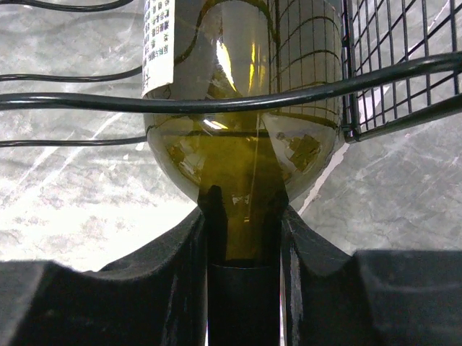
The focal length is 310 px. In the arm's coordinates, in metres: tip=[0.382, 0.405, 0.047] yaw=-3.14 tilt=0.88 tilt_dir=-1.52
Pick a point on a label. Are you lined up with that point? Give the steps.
Label: pixel (158, 50)
Going straight down, the gripper lands at: (248, 210)
Error right in the picture ≈ -0.022 m
Error up in the picture ≈ 0.056 m
Picture right, in the arm's axes = (cos(yaw), sin(yaw)) = (cos(-3.14), sin(-3.14)) = (-1.000, -0.002)
Picture up, in the arm's axes = (-sin(yaw), cos(yaw)) = (0.002, -1.000)
Move = error right × picture right + error up × picture up = -0.022 × (-1.000, -0.002) + 0.056 × (0.002, -1.000) = (0.022, -0.056) m
Goal = tip + move = (0.382, 0.405) + (0.022, -0.056) = (0.404, 0.349) m
Length of the move = √(0.022² + (-0.056)²) = 0.060 m
Lined up (within 0.02 m)? 0.060 ≥ 0.02, so no
